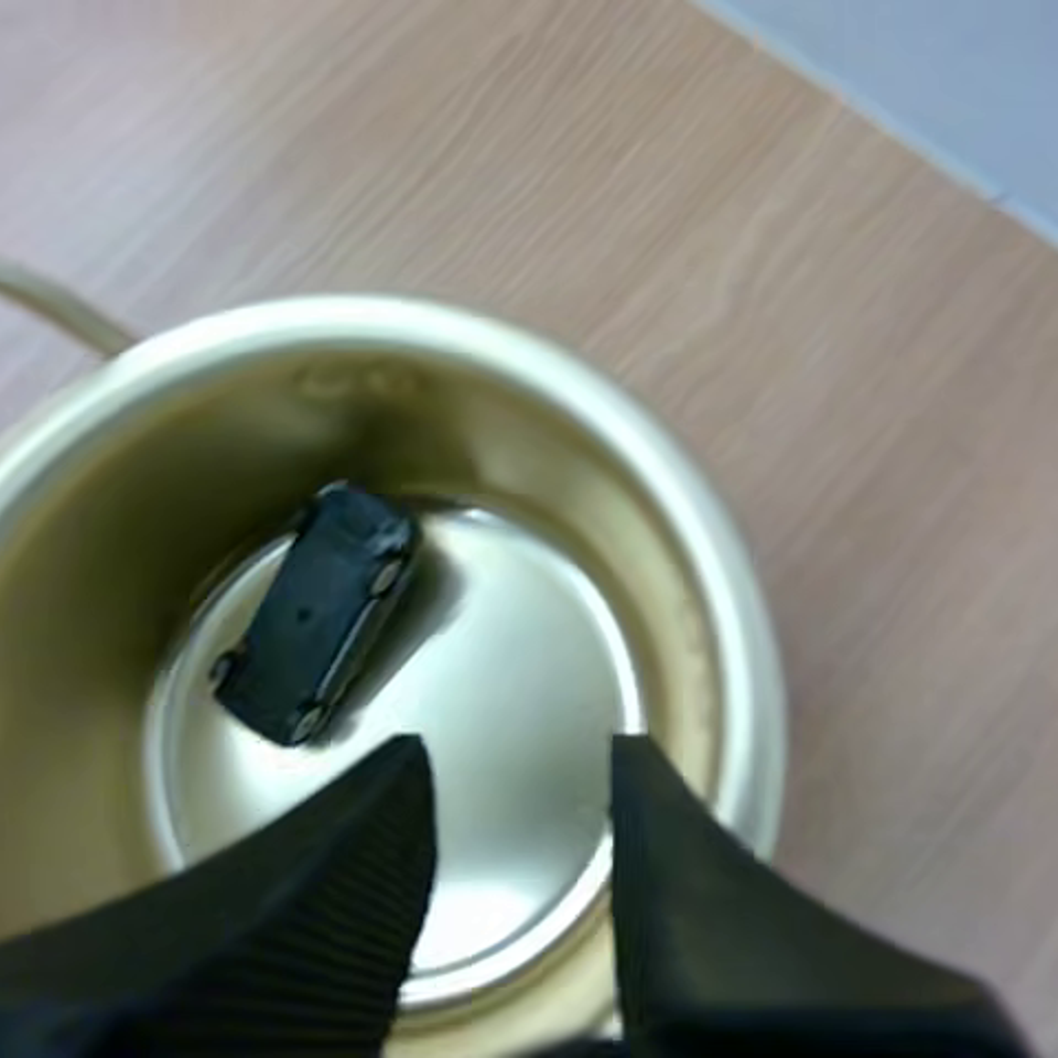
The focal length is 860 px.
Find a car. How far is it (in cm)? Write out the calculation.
Pixel: (320, 611)
Edge pixels: (255, 731), (385, 500)
Span in pixels = sqrt((385 - 255)**2 + (731 - 500)**2) = 265 px
Real span ~ 6.2 cm
Depth = focal length * real span / span in pixels = 860 * 6.2 / 265 = 20.1 cm
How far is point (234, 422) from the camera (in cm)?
18.0
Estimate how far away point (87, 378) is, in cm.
16.9
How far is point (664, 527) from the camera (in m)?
0.157
